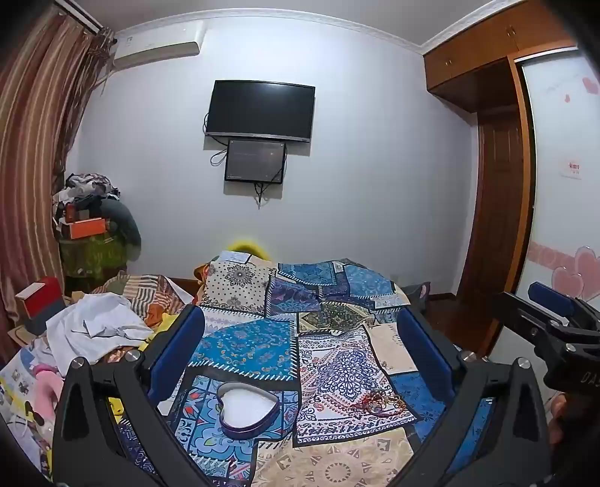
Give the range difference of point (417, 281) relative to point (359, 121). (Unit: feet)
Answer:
Approx. 1.4 feet
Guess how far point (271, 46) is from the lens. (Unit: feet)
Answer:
Approx. 4.3 feet
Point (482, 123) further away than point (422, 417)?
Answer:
Yes
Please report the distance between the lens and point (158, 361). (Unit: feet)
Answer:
Approx. 0.2 feet
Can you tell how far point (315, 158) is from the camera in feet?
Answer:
Approx. 5.2 feet
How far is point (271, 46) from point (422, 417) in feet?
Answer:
Approx. 7.0 feet
